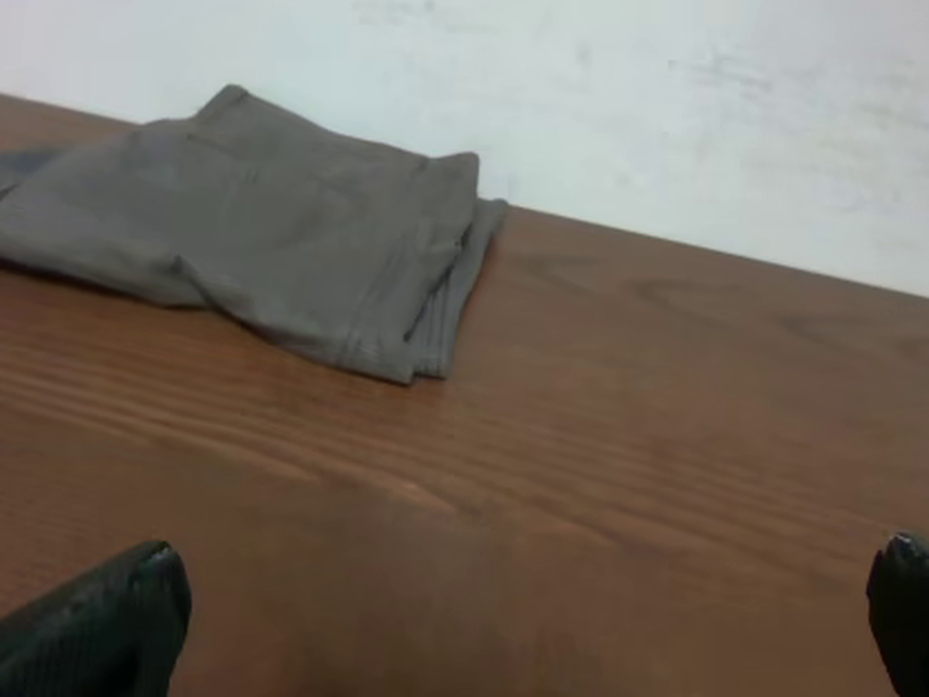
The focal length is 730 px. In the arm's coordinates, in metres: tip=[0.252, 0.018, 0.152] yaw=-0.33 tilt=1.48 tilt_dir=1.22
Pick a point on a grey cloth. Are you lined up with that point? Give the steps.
Grey cloth: pixel (255, 217)
Going straight down, the gripper lands: below the image
Gap right in the image ≈ -0.142 m
Gap up in the image ≈ 0.334 m
Image right, in the arm's axes = (cos(yaw), sin(yaw)) = (cos(-0.33), sin(-0.33)) = (0.946, -0.324)
Image up, in the arm's axes = (-sin(yaw), cos(yaw)) = (0.324, 0.946)
Move = gap right · image right + gap up · image up = -0.142 · (0.946, -0.324) + 0.334 · (0.324, 0.946) = (-0.026, 0.362) m
Target = tip + move = (0.252, 0.018) + (-0.026, 0.362) = (0.226, 0.380) m
Length of the move = √((-0.026)² + 0.362²) = 0.363 m
Lined up (within 0.02 m)? 0.363 ≥ 0.02, so no
